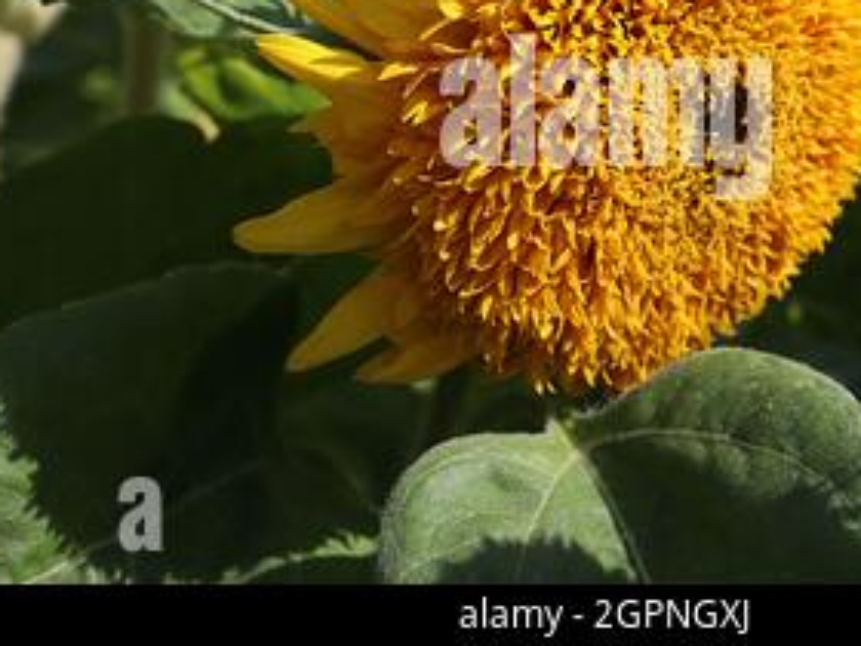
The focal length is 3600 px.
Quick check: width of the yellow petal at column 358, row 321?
11 millimeters.
